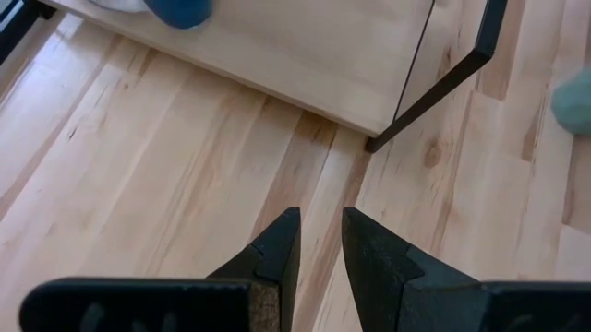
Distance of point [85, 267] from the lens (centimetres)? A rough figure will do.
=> Approx. 27 cm
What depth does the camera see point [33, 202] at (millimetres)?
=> Approx. 285 mm
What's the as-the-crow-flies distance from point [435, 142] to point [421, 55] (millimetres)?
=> Approx. 113 mm
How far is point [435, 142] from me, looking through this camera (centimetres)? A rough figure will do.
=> Approx. 34 cm
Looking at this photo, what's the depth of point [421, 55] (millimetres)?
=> Approx. 364 mm
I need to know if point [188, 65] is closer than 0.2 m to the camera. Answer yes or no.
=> No
